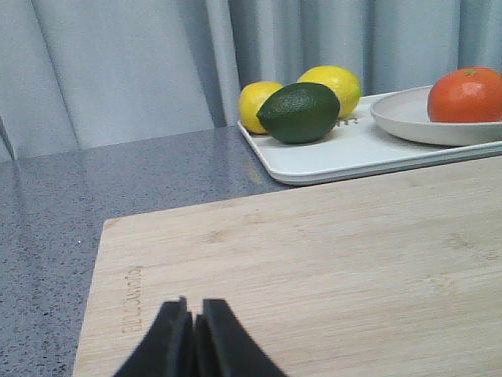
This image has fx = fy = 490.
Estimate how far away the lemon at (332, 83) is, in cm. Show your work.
Physical size ~ 7.2 cm
Opposite edges: (313, 67), (357, 104)
Size in the image = sqrt((357 - 313)**2 + (104 - 67)**2) = 57 px
Depth = focal length * physical size / size in the image = 490 * 7.2 / 57 = 61.9 cm
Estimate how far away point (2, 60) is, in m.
0.613
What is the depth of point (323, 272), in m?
0.265
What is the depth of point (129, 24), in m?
0.622
